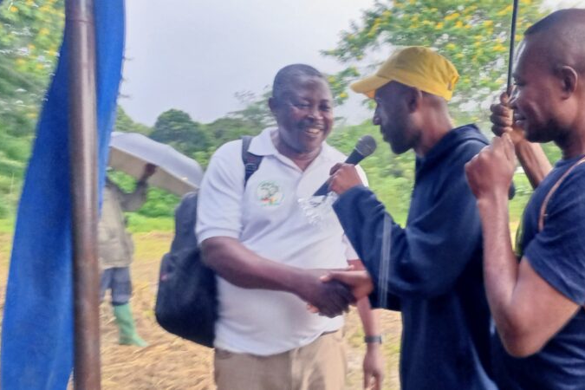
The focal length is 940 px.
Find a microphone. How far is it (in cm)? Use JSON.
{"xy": [354, 157], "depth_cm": 219.4}
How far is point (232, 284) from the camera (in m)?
2.216
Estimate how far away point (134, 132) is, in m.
2.420
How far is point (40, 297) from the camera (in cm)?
196.3
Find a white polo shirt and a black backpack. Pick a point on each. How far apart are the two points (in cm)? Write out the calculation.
White polo shirt: at (270, 240), depth ~ 218.8 cm
Black backpack: at (191, 273), depth ~ 223.0 cm
Difference in the image plane ~ 21.0 cm
Depth difference = 223.0 - 218.8 = 4.2 cm
Total distance = sqrt(difference in the image plane**2 + depth difference**2) = sqrt(21.0**2 + 4.2**2) = 21.4 cm
